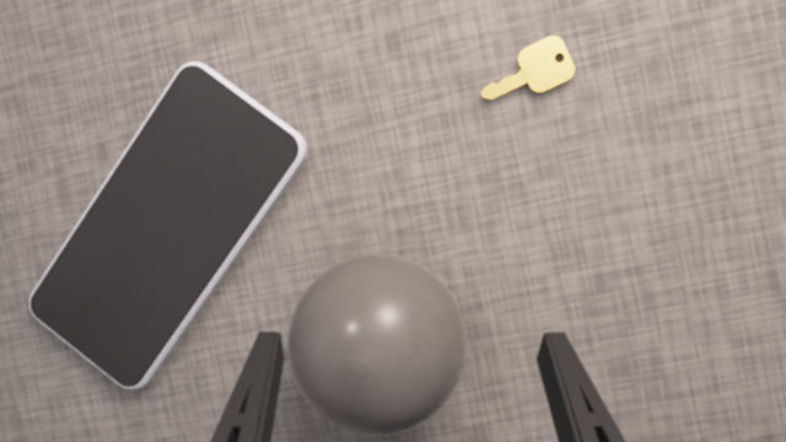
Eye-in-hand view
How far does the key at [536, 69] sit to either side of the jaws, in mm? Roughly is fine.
56 to the right
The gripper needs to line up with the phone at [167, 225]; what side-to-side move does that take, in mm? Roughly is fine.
103 to the left
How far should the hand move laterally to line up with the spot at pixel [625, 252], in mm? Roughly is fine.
93 to the right
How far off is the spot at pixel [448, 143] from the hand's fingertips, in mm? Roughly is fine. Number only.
110
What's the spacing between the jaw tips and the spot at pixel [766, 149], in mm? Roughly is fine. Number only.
172
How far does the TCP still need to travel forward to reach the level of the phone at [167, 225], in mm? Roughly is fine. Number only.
94
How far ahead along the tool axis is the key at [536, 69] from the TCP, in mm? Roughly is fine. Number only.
118
